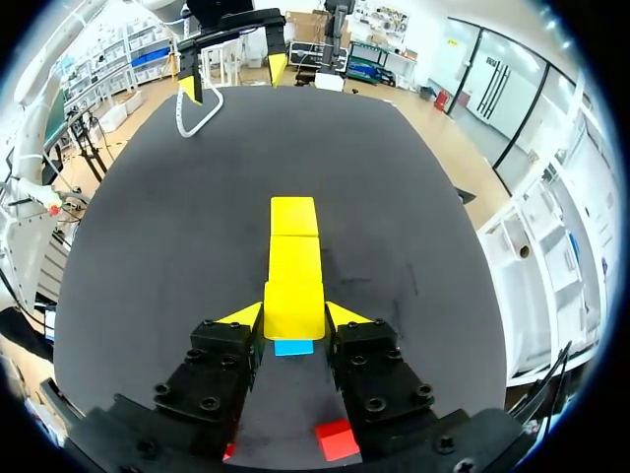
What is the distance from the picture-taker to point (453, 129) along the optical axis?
8.260ft

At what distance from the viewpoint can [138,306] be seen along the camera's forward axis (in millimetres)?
161

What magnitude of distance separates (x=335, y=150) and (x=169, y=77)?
14.869 ft

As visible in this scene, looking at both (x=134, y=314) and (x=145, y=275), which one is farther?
(x=145, y=275)

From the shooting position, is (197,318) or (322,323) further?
(197,318)

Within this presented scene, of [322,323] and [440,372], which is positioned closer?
[322,323]

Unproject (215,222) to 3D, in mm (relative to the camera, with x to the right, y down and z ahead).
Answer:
(-100, -8, 228)

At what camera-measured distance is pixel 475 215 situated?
1.43 meters

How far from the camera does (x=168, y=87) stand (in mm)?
2295

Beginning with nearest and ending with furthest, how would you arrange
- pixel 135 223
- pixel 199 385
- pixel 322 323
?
pixel 199 385 < pixel 322 323 < pixel 135 223

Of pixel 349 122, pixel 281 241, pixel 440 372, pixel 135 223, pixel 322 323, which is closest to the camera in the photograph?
pixel 322 323

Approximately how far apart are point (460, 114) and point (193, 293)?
4.81 meters

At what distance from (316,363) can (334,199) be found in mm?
194

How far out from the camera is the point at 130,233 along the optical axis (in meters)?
0.20

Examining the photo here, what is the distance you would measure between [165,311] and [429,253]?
1.050 feet

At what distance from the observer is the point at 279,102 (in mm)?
404

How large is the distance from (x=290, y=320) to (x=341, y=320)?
0.03 meters

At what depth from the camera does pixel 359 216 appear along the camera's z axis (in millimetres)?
256

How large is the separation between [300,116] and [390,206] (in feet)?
0.83

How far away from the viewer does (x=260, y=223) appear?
0.771 feet

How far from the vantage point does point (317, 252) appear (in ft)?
0.40

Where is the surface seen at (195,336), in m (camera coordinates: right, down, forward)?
(-0.044, 0.045, 0.070)

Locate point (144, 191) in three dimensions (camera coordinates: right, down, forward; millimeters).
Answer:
(-232, -56, 240)
